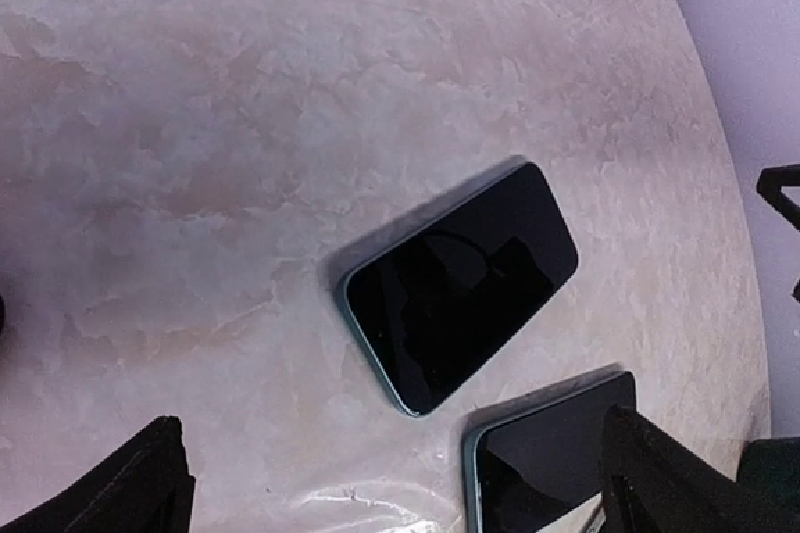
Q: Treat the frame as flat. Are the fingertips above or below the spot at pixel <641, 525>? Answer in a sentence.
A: In the frame, the fingertips are above the spot at pixel <641, 525>.
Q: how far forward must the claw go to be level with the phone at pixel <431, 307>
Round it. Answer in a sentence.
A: The forward offset of the phone at pixel <431, 307> from the gripper's fingertips along the gripper's axis is 11 centimeters.
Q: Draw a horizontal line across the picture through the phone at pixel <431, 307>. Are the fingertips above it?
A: No.
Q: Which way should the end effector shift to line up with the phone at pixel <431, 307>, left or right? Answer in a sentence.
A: With respect to the fingers, the phone at pixel <431, 307> is located on the right.
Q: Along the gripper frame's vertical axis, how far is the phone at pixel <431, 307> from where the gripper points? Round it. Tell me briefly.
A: The gripper should go 5 centimeters down.
